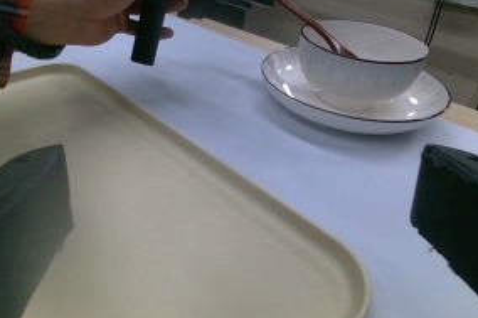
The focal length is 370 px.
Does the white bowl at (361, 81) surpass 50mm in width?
yes

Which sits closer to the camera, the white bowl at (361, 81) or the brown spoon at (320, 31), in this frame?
the white bowl

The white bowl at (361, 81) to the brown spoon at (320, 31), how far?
8.9cm

